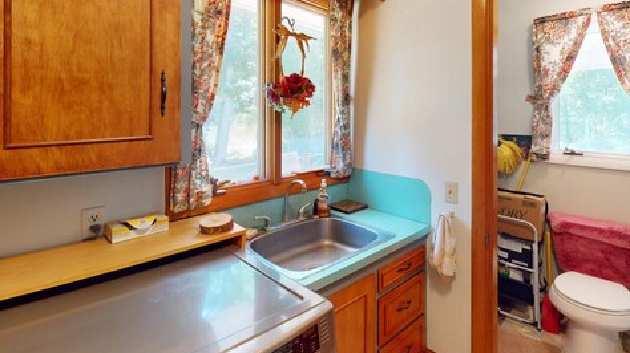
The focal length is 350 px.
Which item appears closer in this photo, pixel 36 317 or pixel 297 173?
pixel 36 317

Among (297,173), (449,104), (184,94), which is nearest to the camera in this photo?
(184,94)

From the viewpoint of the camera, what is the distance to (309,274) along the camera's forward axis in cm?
142

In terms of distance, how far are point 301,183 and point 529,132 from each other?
194 cm

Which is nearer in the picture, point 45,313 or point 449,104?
point 45,313

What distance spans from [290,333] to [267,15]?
1731 mm

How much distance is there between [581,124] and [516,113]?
46 cm

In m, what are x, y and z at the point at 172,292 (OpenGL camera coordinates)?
(-0.44, -0.36, -1.13)

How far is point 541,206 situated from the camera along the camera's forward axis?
2.43 metres

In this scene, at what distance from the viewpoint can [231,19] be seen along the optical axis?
6.28 ft

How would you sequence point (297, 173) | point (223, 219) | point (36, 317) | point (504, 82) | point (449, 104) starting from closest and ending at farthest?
point (36, 317) < point (223, 219) < point (449, 104) < point (297, 173) < point (504, 82)

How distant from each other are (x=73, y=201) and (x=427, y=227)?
1661 millimetres

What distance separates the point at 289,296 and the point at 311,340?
174 millimetres

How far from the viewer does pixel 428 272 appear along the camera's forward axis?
204 centimetres

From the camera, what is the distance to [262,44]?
80.1 inches

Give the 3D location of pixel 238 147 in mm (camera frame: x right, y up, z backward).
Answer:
(-412, 155, -1997)

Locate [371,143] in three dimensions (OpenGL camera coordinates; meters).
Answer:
(0.38, 0.21, -2.33)

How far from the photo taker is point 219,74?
1.82 metres

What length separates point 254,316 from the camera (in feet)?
3.21

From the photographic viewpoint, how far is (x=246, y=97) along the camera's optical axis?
2.00m

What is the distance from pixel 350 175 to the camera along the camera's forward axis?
2.45m

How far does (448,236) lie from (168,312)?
55.3 inches

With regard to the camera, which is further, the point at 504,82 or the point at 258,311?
the point at 504,82
